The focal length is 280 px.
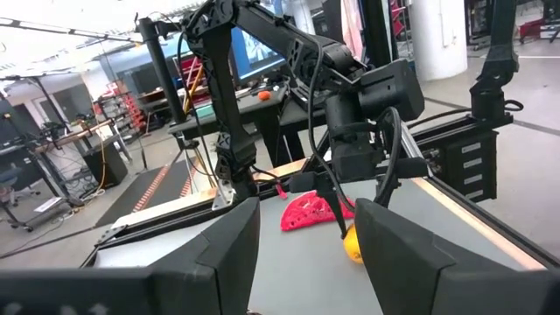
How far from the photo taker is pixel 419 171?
358 millimetres

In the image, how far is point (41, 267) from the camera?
235.4 centimetres

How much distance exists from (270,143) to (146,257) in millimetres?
603

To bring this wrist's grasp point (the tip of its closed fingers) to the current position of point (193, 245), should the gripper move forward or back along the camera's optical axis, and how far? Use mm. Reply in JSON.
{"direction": "back", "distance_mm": 42}

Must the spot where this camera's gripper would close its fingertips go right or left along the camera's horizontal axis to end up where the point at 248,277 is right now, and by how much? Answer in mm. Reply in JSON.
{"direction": "left", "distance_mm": 20}

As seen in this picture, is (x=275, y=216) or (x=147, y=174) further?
(x=147, y=174)

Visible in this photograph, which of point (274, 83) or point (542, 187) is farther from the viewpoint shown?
point (542, 187)

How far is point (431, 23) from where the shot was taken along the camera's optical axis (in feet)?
11.657

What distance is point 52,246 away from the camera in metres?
2.656

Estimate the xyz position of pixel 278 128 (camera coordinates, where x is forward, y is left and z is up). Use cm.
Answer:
(104.2, 1.4, 11.7)

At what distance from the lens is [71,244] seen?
258.9 cm

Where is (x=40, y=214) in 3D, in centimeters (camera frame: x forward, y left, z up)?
(322.5, 278.4, -63.0)

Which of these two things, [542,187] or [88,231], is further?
[88,231]

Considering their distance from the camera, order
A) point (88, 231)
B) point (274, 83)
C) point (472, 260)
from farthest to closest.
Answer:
point (88, 231), point (274, 83), point (472, 260)

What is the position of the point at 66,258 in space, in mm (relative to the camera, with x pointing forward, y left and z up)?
(2378, 1837, -835)

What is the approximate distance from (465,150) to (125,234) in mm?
839

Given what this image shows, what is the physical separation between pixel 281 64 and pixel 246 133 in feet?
2.556

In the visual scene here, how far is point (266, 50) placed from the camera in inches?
44.75

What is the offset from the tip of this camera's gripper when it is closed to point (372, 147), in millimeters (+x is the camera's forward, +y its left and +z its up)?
(228, -97, 34)

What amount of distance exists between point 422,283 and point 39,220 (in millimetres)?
4302

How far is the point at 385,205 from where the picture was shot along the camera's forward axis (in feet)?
1.236

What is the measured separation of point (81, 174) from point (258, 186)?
408.2 cm

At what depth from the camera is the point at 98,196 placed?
355.0 centimetres

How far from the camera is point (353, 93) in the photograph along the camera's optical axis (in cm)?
36.6

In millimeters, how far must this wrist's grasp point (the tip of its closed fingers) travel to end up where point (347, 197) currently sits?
471

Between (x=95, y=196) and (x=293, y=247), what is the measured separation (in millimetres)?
3929

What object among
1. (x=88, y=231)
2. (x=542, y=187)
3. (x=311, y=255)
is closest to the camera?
(x=311, y=255)
